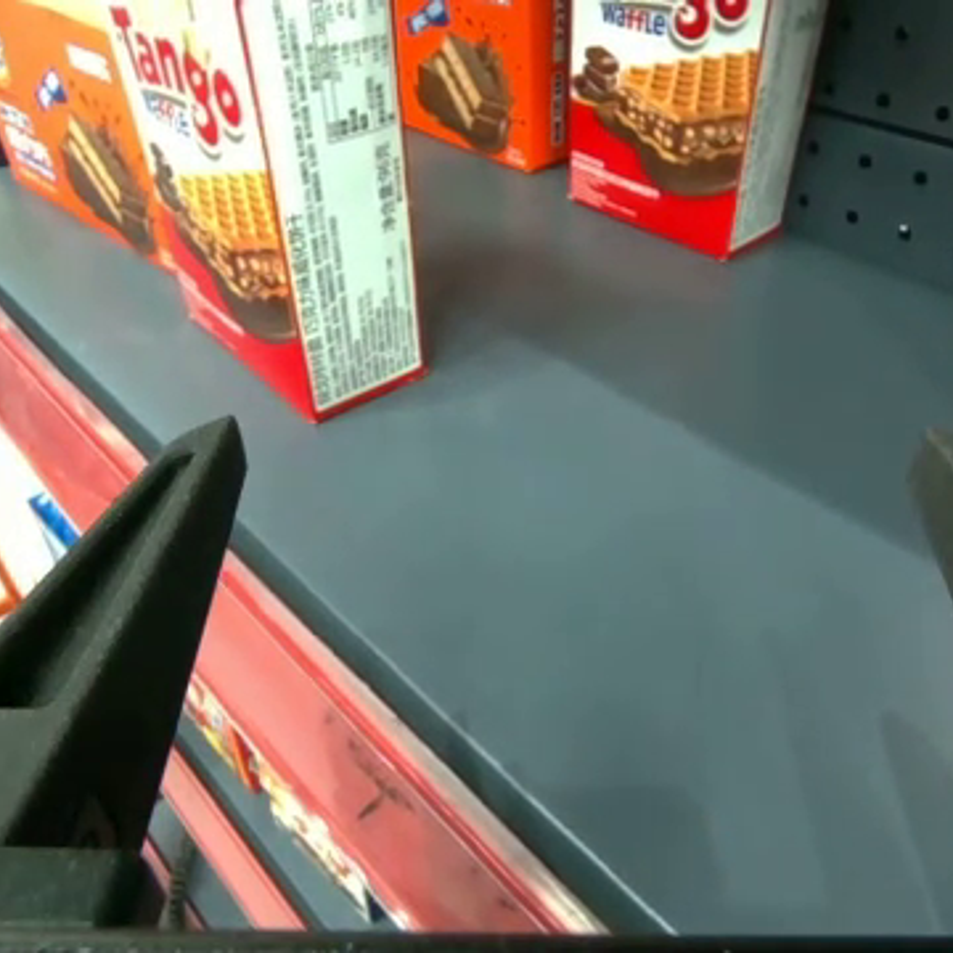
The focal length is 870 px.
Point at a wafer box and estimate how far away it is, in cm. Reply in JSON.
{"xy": [692, 67], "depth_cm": 36.7}
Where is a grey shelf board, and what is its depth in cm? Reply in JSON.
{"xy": [591, 541], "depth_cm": 27.0}
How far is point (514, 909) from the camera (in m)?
0.198
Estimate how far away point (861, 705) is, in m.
0.225
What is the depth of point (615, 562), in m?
0.263
